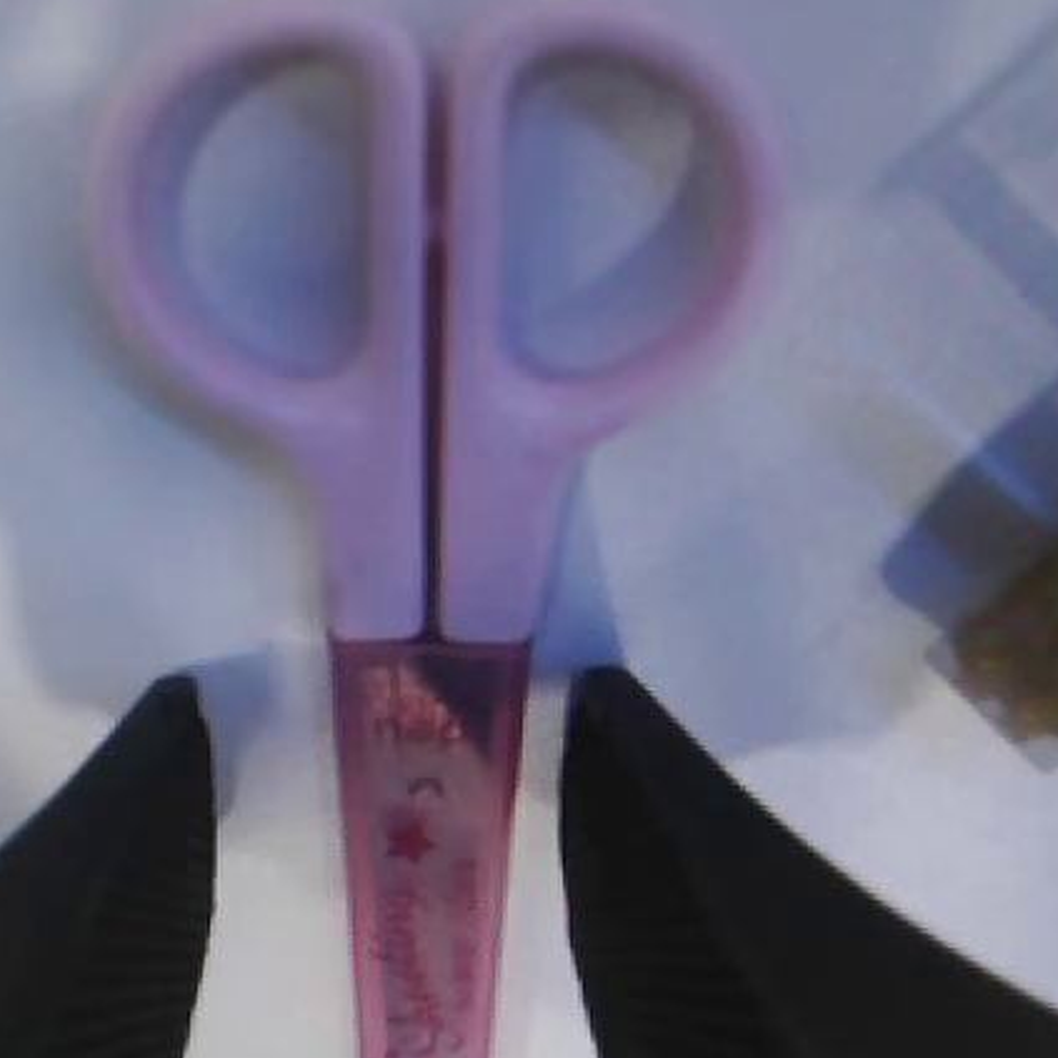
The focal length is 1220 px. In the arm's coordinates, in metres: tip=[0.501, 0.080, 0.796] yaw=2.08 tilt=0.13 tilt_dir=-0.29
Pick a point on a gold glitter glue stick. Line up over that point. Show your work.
Gold glitter glue stick: pixel (1051, 634)
Spot straight below the gripper: (380, 707)
Error right in the image ≈ 0.056 m
Error up in the image ≈ 0.019 m
Image right, in the arm's axes = (cos(yaw), sin(yaw)) = (cos(2.08), sin(2.08)) = (-0.487, 0.873)
Image up, in the arm's axes = (-sin(yaw), cos(yaw)) = (-0.873, -0.487)
Move = error right · image right + error up · image up = 0.056 · (-0.487, 0.873) + 0.019 · (-0.873, -0.487) = (-0.044, 0.040) m
Target = tip + move = (0.501, 0.080) + (-0.044, 0.040) = (0.457, 0.120) m
Distance to move = √((-0.044)² + 0.040²) = 0.059 m
Lined up already (within 0.02 m)? 0.059 ≥ 0.02, so no
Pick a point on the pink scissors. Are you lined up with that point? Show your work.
Pink scissors: pixel (431, 423)
Spot straight below the gripper: (380, 707)
Error right in the image ≈ 0.005 m
Error up in the image ≈ 0.033 m
Image right, in the arm's axes = (cos(yaw), sin(yaw)) = (cos(2.08), sin(2.08)) = (-0.487, 0.873)
Image up, in the arm's axes = (-sin(yaw), cos(yaw)) = (-0.873, -0.487)
Move = error right · image right + error up · image up = 0.005 · (-0.487, 0.873) + 0.033 · (-0.873, -0.487) = (-0.031, -0.012) m
Target = tip + move = (0.501, 0.080) + (-0.031, -0.012) = (0.470, 0.068) m
Distance to move = √((-0.031)² + (-0.012)²) = 0.033 m
Lined up (within 0.02 m)? 0.033 ≥ 0.02, so no
